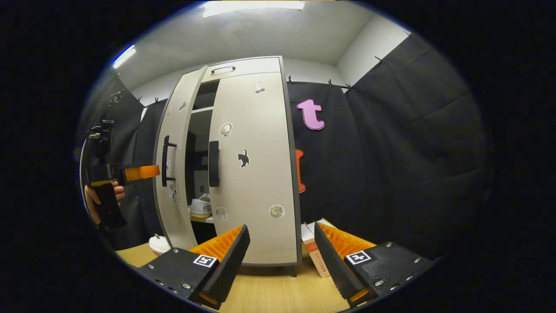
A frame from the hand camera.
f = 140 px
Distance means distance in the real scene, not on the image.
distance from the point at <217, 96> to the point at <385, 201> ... 109 centimetres
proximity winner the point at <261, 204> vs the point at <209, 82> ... The point at <261, 204>
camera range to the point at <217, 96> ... 43 centimetres
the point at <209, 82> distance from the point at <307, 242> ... 79 centimetres
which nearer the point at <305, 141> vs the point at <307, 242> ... The point at <307, 242>
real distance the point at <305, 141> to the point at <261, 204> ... 63 centimetres
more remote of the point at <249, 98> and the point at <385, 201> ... The point at <385, 201>
